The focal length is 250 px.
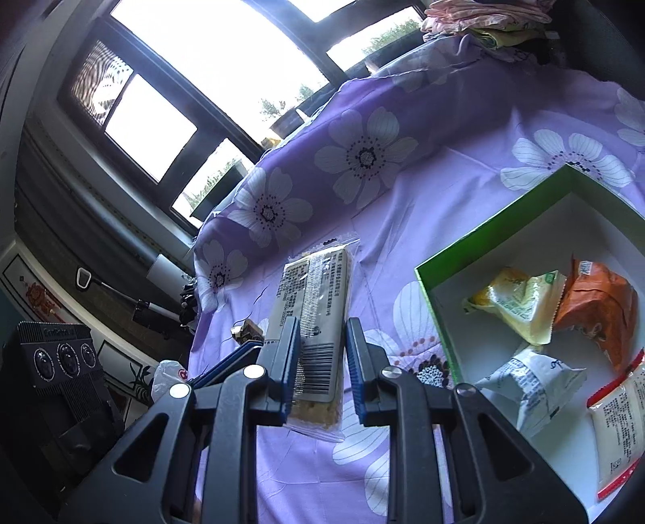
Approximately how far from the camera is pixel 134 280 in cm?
124.2

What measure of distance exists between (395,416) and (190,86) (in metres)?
1.423

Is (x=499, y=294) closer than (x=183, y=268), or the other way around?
(x=499, y=294)

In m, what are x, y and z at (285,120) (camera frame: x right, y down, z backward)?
(-0.210, -0.765, -1.167)

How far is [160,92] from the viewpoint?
2.773 feet

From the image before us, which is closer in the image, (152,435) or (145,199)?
(152,435)

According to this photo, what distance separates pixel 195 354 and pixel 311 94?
49.56 inches

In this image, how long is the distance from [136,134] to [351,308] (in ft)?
5.039

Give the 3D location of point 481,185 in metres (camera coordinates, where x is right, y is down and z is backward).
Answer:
(0.225, -0.110, -0.289)

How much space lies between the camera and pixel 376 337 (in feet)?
0.916

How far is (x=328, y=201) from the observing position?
1.948 feet

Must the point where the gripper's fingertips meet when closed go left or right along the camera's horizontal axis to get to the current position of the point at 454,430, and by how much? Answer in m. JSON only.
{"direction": "right", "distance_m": 0.041}

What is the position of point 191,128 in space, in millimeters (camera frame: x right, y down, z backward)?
(-705, -710, -1035)

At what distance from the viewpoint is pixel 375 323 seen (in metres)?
0.295

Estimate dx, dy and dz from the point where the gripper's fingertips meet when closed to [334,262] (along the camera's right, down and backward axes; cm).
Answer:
(0.5, -3.7, -0.8)

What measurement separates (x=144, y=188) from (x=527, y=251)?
168.9cm

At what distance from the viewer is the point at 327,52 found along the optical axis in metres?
0.850

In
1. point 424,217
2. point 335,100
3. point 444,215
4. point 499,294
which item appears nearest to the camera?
point 499,294

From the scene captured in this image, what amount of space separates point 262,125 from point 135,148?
0.806m

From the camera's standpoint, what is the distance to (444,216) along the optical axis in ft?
1.033

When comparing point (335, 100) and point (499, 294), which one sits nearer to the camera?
point (499, 294)

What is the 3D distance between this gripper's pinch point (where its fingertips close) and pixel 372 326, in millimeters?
180

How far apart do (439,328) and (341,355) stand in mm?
87

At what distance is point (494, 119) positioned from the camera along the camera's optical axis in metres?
0.338

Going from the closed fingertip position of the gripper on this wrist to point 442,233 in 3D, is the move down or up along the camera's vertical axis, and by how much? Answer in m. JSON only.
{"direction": "up", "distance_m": 0.076}

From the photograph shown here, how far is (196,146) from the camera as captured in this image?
108.7 centimetres

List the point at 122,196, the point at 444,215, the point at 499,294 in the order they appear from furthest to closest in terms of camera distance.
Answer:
the point at 122,196
the point at 444,215
the point at 499,294
